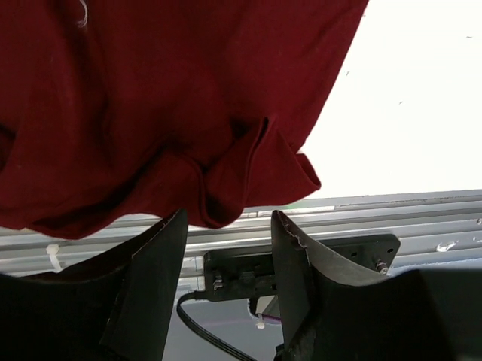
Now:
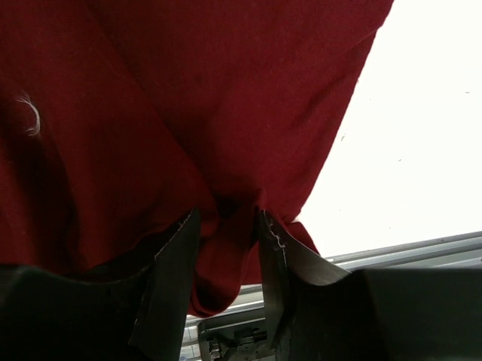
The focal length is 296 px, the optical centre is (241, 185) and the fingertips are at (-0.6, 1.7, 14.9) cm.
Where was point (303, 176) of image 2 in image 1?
[309, 106]
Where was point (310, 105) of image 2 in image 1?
[319, 34]
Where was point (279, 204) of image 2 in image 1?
[286, 132]
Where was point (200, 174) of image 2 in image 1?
[218, 90]
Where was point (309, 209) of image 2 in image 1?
[313, 141]
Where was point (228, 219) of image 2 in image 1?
[239, 140]
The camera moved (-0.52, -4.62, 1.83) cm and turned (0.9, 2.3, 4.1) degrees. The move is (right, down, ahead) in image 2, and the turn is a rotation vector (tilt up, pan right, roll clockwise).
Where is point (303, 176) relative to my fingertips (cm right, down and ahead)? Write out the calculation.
Same point in image 1: (309, 106)
Lens distortion: small
With the camera's turn undone = (309, 106) rotated by (-0.9, -2.3, -4.1) degrees = (291, 107)
Parallax in y = 107 − 176 = -69 px
Pixels from centre = 107 − 185 = -78 px
Depth = (focal length × move down − pixels from centre × move ahead) ÷ parallax = (296 × (-4.62) − (-78) × 1.83) ÷ (-69) = (-1367.52 − (-142.74)) ÷ (-69) = -1224.78 ÷ (-69) = 17.8 cm
Right of the camera = (x − centre x) × depth ÷ focal length = (303 − 241) × 17.8 ÷ 296 = 3.7 cm
Down from the camera = (y − centre y) × depth ÷ focal length = (176 − 185) × 17.8 ÷ 296 = -0.5 cm
Offset = (right, down, depth) − fingertips = (3.7, -0.5, 17.8) − (-0.6, 1.7, 14.9) = (4.3, -2.2, 2.9) cm
Between the fingers? no
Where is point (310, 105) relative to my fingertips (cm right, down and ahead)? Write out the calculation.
Same point in image 1: (319, 34)
Lens distortion: small
With the camera's turn undone = (319, 34) rotated by (-0.9, -2.3, -4.1) degrees = (295, 36)
Parallax in y = 36 − 105 = -69 px
Pixels from centre = 36 − 185 = -149 px
Depth = (focal length × move down − pixels from centre × move ahead) ÷ parallax = (296 × (-4.62) − (-149) × 1.83) ÷ (-69) = (-1367.52 − (-272.67)) ÷ (-69) = -1094.85 ÷ (-69) = 15.9 cm
Right of the camera = (x − centre x) × depth ÷ focal length = (310 − 241) × 15.9 ÷ 296 = 3.7 cm
Down from the camera = (y − centre y) × depth ÷ focal length = (105 − 185) × 15.9 ÷ 296 = -4.3 cm
Offset = (right, down, depth) − fingertips = (3.7, -4.3, 15.9) − (-0.6, 1.7, 14.9) = (4.3, -6.0, 1.0) cm
Between the fingers? no
